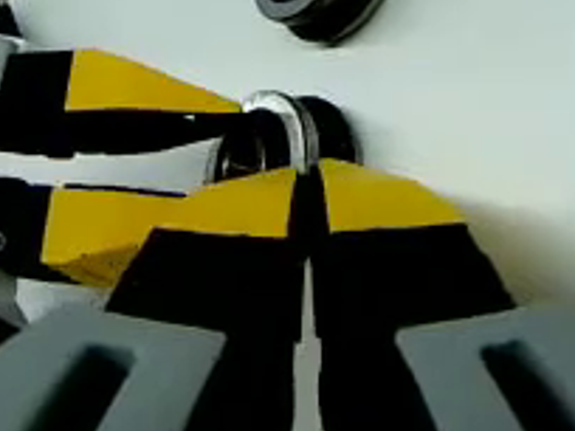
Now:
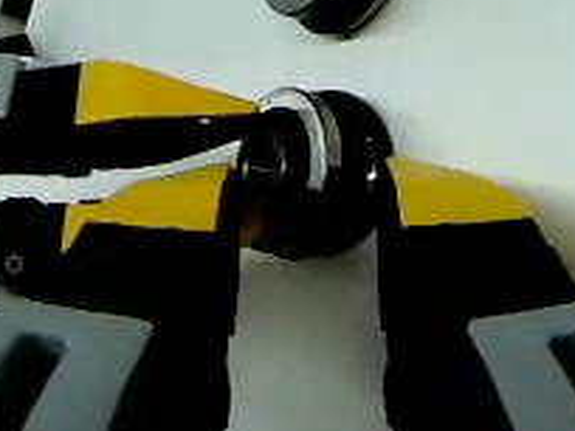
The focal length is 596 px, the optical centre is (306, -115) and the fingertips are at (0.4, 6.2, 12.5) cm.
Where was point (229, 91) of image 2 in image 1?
[215, 90]
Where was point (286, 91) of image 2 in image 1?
[269, 94]
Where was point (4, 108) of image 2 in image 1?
out of view
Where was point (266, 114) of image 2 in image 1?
[249, 114]
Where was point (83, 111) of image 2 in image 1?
[72, 98]
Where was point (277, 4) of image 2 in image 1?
[268, 9]
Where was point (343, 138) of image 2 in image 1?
[320, 142]
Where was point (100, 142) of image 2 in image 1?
[85, 128]
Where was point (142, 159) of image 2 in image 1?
[125, 147]
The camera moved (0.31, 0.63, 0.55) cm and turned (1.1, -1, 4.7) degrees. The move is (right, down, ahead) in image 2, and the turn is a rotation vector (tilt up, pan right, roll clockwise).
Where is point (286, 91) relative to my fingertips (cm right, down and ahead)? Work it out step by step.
Same point in image 1: (269, 94)
Lens distortion: too large to triangulate
Estimated depth ≈ 13.7 cm
Right of the camera ≈ -0.5 cm
Down from the camera ≈ 5.0 cm
Offset = (right, down, depth) - fingertips = (-0.5, 5.0, 13.7) - (0.4, 6.2, 12.5) = (-0.9, -1.2, 1.2) cm
Would closing now pinch that exact spot? maybe
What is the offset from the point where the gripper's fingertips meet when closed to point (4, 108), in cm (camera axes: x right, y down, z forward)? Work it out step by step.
Same point in image 1: out of view, so can't triangulate
Estimated depth ≈ 13.7 cm
Right of the camera ≈ -8.1 cm
Down from the camera ≈ 6.0 cm
Offset = (right, down, depth) - fingertips = (-8.1, 6.0, 13.7) - (0.4, 6.2, 12.5) = (-8.5, -0.2, 1.2) cm
Would closing now pinch that exact spot? no
